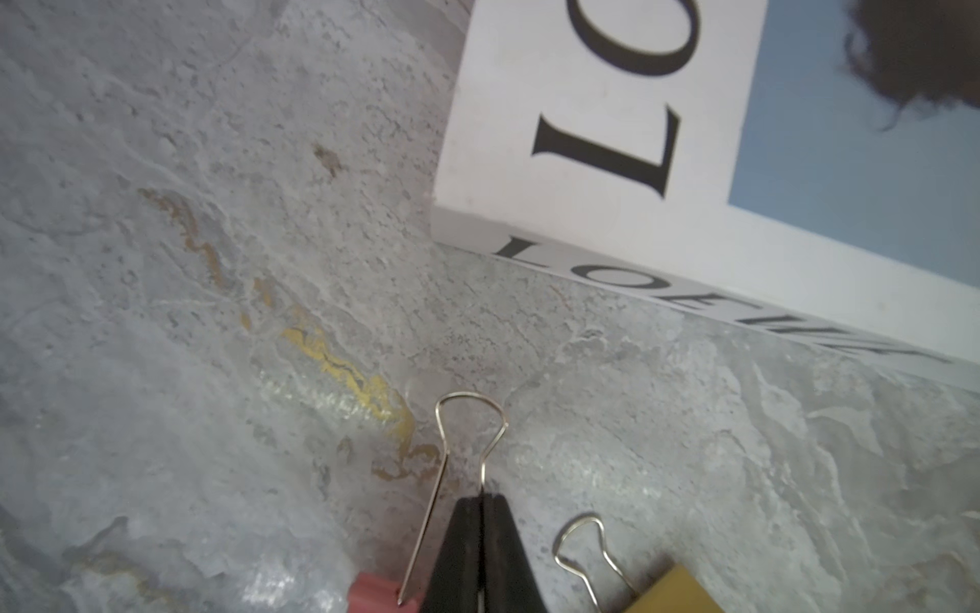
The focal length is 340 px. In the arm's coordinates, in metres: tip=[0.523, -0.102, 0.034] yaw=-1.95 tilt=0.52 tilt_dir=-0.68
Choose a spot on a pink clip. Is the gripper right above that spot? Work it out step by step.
Pink clip: pixel (369, 594)
Going straight down, the gripper lands at: (481, 508)
Gap right in the image ≈ -0.032 m
Gap up in the image ≈ -0.028 m
Image right, in the arm's axes = (cos(yaw), sin(yaw)) = (cos(-1.95), sin(-1.95)) = (-0.370, -0.929)
Image up, in the arm's axes = (-sin(yaw), cos(yaw)) = (0.929, -0.370)
Move = gap right × image right + gap up × image up = -0.032 × (-0.370, -0.929) + (-0.028) × (0.929, -0.370) = (-0.014, 0.040) m
Target = tip + move = (0.523, -0.102) + (-0.014, 0.040) = (0.509, -0.062) m
Distance to move = √((-0.014)² + 0.040²) = 0.042 m
Lined up (within 0.02 m)? 0.042 ≥ 0.02, so no
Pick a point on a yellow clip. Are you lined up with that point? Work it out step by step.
Yellow clip: pixel (675, 594)
Going straight down, the gripper lands at: (481, 508)
Gap right in the image ≈ 0.066 m
Gap up in the image ≈ -0.037 m
Image right, in the arm's axes = (cos(yaw), sin(yaw)) = (cos(-1.95), sin(-1.95)) = (-0.370, -0.929)
Image up, in the arm's axes = (-sin(yaw), cos(yaw)) = (0.929, -0.370)
Move = gap right × image right + gap up × image up = 0.066 × (-0.370, -0.929) + (-0.037) × (0.929, -0.370) = (-0.059, -0.048) m
Target = tip + move = (0.523, -0.102) + (-0.059, -0.048) = (0.464, -0.150) m
Distance to move = √((-0.059)² + (-0.048)²) = 0.076 m
Lined up (within 0.02 m)? 0.076 ≥ 0.02, so no
